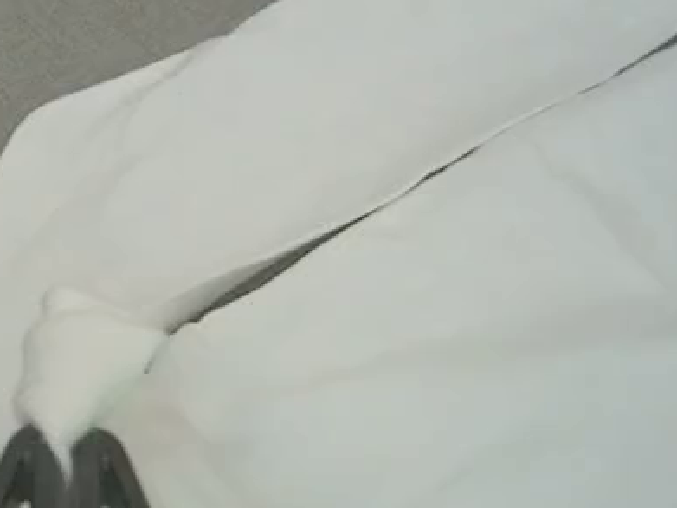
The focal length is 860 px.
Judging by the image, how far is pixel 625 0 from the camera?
0.31 metres

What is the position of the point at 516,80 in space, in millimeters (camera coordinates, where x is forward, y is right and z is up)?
(288, 48, 49)

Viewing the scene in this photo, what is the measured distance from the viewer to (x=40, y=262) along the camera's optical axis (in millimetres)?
259

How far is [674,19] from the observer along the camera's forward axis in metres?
0.30

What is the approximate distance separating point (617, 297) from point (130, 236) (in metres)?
0.13

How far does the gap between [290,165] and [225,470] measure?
0.10 meters

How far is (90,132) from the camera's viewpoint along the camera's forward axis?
290 mm

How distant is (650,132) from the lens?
0.894 ft

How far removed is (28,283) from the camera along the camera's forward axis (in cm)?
25.4

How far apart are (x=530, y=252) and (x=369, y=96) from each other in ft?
0.23

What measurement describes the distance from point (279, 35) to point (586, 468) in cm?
16.8

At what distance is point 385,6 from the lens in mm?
312

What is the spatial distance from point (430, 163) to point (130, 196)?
8.6 cm

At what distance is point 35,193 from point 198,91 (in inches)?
2.48

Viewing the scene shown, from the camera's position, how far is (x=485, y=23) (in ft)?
1.00

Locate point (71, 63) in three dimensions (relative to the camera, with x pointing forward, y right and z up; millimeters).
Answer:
(315, -95, 72)

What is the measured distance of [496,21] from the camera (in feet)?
1.00

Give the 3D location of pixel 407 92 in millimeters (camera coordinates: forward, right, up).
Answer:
(286, 18, 47)
